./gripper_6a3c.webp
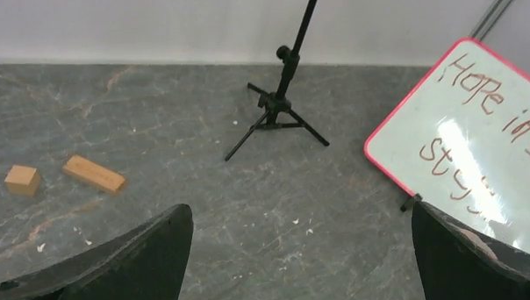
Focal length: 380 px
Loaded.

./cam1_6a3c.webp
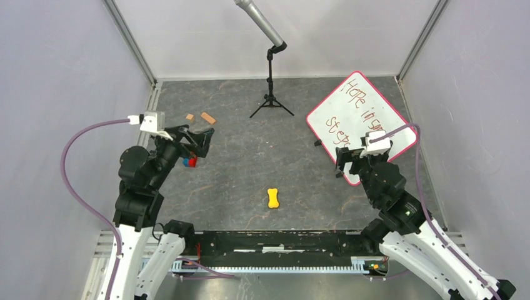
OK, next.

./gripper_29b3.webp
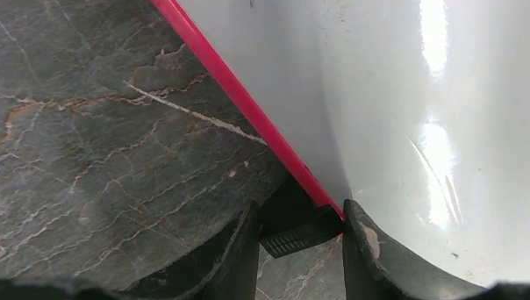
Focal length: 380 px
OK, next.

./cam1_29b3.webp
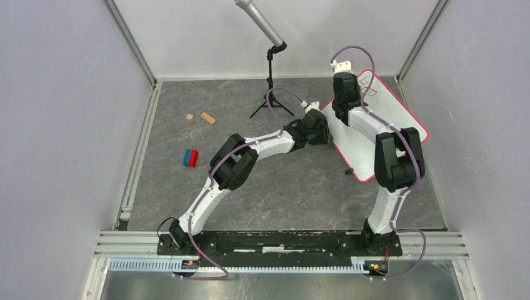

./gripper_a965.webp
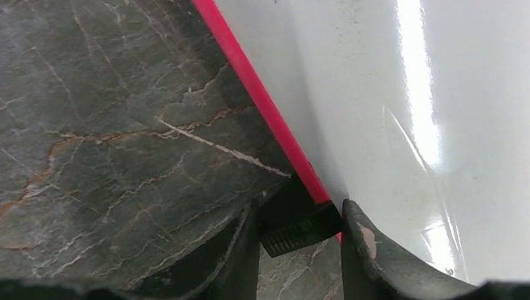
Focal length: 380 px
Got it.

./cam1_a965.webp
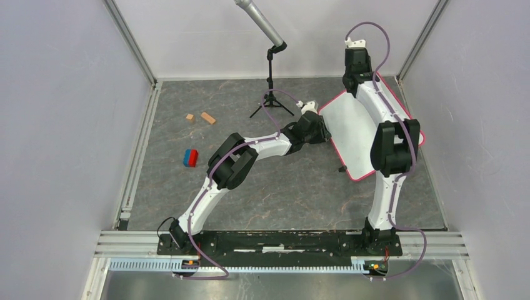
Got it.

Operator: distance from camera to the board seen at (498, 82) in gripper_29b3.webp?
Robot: 0.15 metres
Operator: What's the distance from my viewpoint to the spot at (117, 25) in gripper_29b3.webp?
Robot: 0.13 metres
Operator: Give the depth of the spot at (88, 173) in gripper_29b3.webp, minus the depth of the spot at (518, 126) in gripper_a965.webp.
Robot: -0.04 metres
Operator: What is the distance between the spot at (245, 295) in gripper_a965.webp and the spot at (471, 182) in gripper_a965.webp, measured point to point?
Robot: 0.13 metres
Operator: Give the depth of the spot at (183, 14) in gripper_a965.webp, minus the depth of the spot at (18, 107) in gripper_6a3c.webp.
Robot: -0.42 metres
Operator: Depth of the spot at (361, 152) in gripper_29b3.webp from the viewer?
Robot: 0.16 metres
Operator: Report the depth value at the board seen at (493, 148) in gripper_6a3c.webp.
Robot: 0.58 metres
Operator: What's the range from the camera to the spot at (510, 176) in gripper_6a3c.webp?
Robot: 0.57 metres
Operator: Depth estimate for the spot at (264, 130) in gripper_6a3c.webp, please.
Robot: 0.65 metres
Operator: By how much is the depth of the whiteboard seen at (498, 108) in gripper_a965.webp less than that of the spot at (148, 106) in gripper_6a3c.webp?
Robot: 0.47 metres
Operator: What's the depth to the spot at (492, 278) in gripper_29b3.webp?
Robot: 0.18 metres
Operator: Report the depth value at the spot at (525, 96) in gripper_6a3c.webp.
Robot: 0.58 metres
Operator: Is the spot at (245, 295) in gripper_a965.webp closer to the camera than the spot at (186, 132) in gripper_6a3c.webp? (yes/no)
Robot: yes
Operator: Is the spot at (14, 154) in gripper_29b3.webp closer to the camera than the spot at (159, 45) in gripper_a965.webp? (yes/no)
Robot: yes
